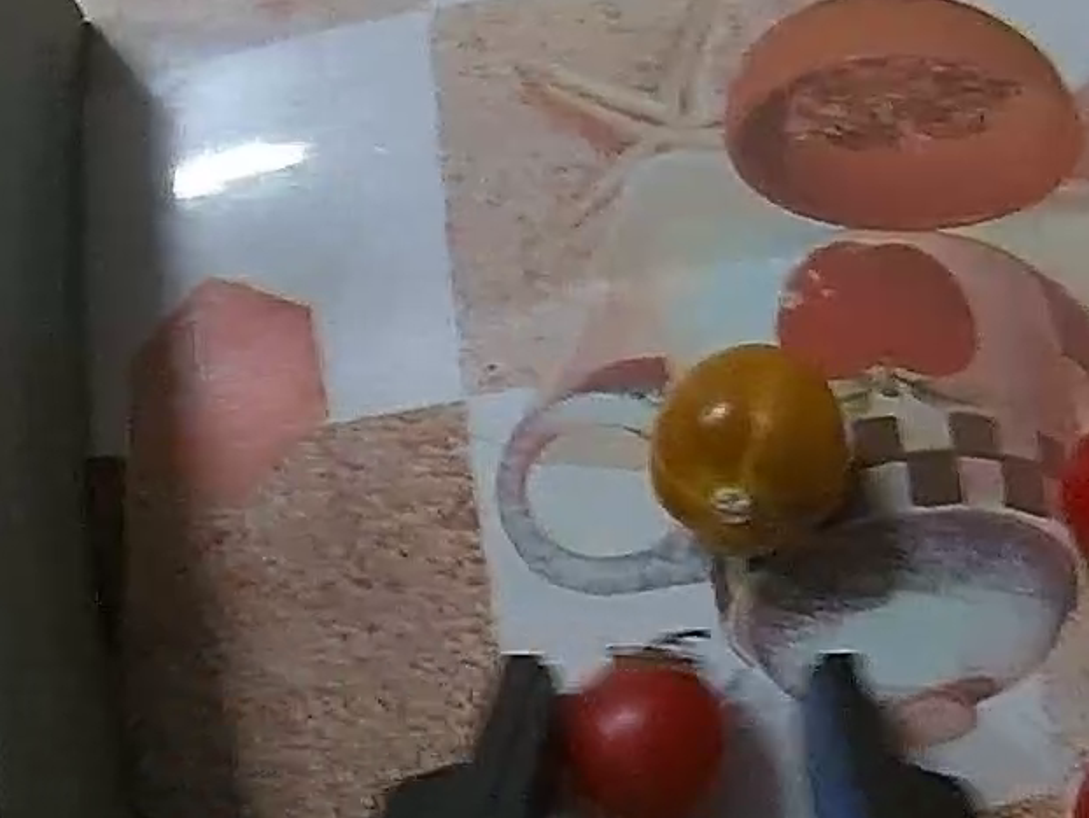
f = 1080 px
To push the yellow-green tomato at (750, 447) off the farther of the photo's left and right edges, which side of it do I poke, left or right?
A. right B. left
A

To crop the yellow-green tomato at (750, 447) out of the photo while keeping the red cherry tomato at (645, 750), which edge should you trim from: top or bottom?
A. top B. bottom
A

